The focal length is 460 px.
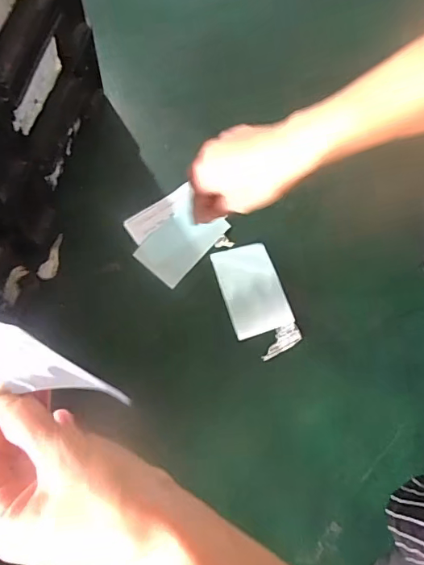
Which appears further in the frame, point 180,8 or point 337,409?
point 180,8

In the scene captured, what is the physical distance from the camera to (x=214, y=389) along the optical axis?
1.601 feet

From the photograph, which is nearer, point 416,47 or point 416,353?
point 416,47

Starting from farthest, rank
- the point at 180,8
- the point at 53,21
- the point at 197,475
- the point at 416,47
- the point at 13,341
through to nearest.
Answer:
the point at 180,8 → the point at 197,475 → the point at 53,21 → the point at 416,47 → the point at 13,341

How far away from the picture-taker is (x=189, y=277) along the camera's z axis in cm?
52.7

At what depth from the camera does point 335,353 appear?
20.42 inches

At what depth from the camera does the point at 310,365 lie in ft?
1.684

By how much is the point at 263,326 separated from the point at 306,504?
0.174 metres

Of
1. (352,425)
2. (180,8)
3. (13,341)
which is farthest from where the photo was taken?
(180,8)

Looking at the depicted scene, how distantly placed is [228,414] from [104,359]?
5.39 inches

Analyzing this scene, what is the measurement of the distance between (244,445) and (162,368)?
0.361 ft

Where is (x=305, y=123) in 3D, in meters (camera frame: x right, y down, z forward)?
(0.069, -0.118, 0.342)

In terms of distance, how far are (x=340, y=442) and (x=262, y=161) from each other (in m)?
0.303

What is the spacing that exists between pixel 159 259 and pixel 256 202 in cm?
19.1

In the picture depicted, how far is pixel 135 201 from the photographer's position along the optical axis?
61.9cm

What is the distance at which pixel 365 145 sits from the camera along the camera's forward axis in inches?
13.45

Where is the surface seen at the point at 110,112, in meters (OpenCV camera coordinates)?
(-0.136, -0.228, 0.598)

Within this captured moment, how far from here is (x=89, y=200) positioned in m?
0.600

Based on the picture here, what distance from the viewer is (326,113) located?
0.337 metres

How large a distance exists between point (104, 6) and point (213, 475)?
2.084ft

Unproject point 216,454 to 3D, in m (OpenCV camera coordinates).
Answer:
(0.003, 0.165, 0.464)

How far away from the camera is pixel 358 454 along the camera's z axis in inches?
19.21

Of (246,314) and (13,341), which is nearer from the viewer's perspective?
(13,341)
